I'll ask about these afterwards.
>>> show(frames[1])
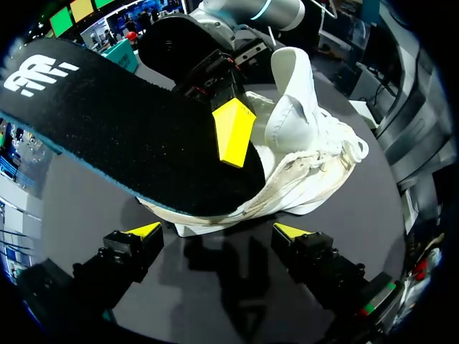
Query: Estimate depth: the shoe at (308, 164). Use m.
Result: 0.102 m
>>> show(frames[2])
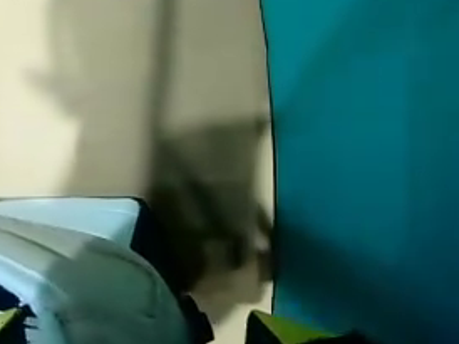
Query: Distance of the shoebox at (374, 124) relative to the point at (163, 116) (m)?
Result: 0.103 m
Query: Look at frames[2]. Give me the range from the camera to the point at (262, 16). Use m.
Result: 0.188 m
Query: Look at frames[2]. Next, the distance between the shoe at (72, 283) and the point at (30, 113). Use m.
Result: 0.114 m
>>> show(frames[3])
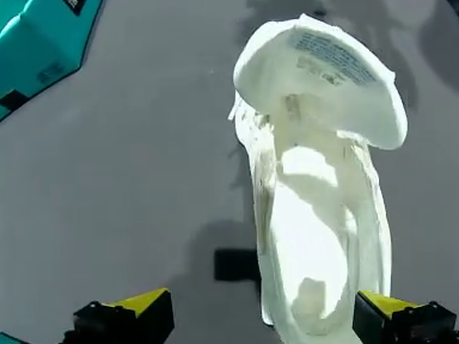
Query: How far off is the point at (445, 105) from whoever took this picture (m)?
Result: 0.211 m
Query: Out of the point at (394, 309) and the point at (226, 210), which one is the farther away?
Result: the point at (226, 210)
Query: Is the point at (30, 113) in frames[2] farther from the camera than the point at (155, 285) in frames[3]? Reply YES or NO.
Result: NO
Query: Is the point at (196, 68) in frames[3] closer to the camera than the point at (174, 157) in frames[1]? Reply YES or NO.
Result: NO
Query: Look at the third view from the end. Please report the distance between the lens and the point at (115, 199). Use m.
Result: 0.198 m
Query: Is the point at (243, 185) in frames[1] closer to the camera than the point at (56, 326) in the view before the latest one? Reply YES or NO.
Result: NO
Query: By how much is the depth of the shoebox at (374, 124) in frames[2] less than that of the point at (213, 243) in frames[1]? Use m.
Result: 0.062 m
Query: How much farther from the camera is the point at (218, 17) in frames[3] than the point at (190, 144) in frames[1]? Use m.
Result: 0.208 m
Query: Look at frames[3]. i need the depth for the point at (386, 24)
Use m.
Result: 0.246 m
